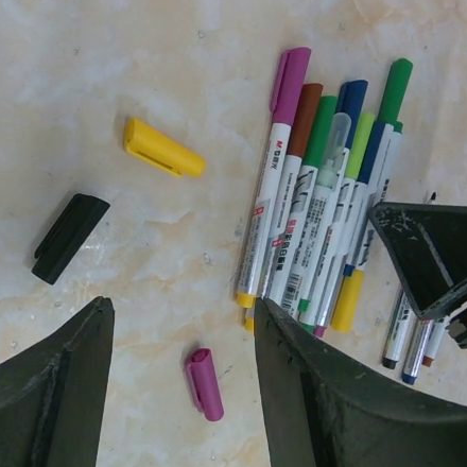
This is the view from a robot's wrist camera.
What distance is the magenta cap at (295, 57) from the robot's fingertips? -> 16.1 centimeters
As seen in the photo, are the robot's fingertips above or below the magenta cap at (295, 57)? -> below
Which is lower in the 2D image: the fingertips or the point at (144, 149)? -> the fingertips
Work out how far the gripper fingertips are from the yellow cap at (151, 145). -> 8.4 centimeters
